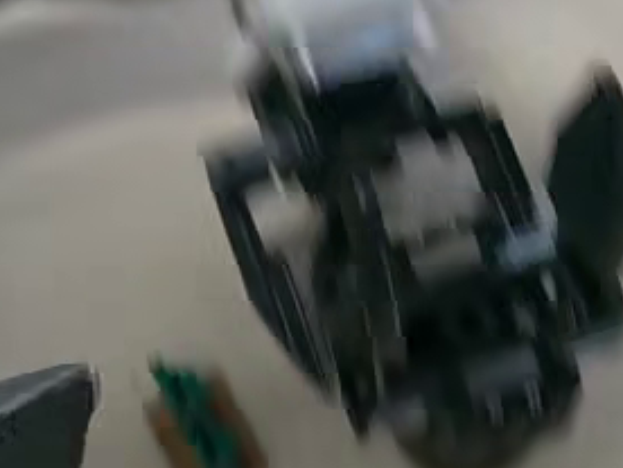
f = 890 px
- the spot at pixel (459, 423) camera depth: 21.0 cm.
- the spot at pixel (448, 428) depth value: 21.1 cm.
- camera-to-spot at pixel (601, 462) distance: 26.0 cm.
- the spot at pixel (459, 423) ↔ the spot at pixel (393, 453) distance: 6.5 cm.
